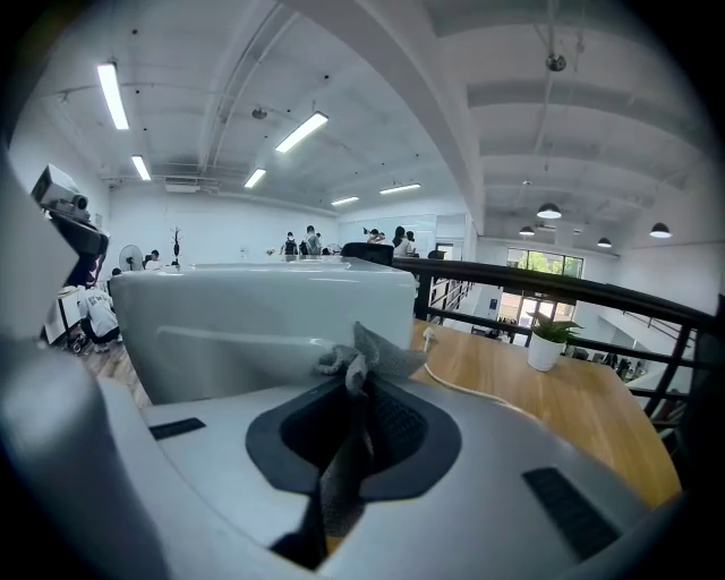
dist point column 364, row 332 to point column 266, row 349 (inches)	2.8
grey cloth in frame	yes
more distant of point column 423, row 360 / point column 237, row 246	point column 237, row 246
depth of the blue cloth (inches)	no blue cloth visible
